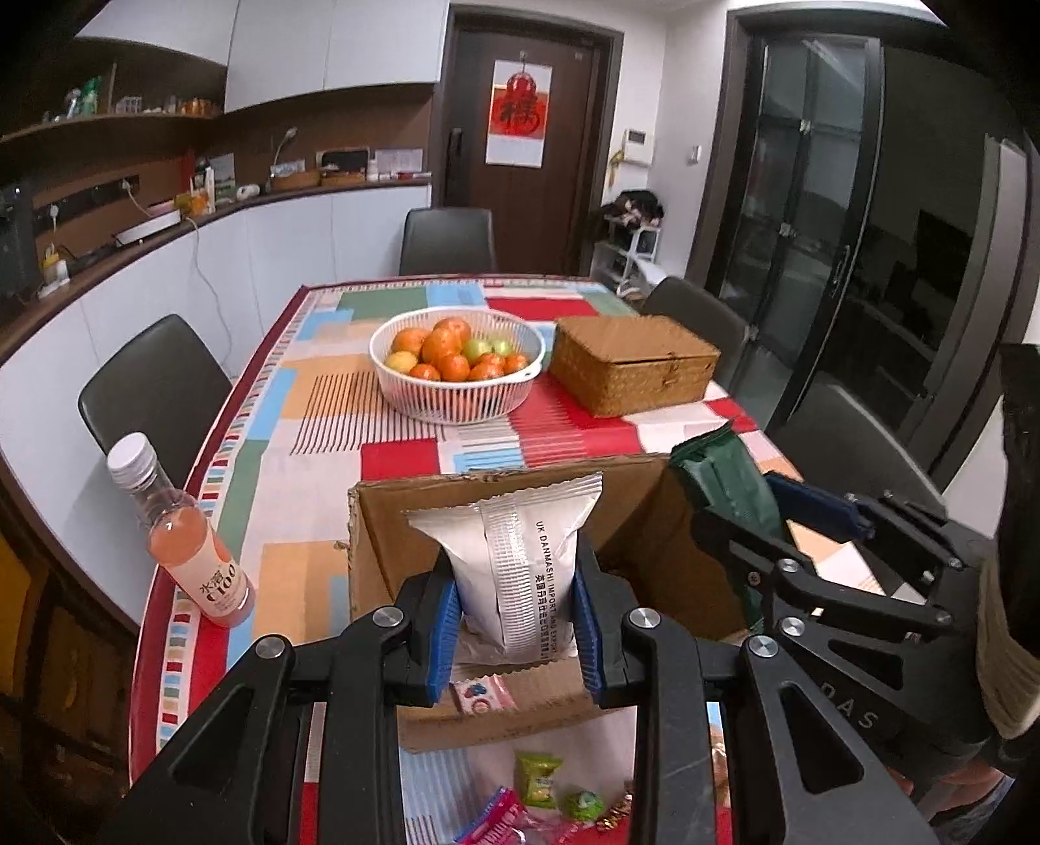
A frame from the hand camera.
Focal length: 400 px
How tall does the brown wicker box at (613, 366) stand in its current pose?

Its top is 9.5 cm up.

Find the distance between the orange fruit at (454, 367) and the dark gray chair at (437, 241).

Looks like 122.6 cm.

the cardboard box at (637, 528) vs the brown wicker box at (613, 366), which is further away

The brown wicker box is further away.

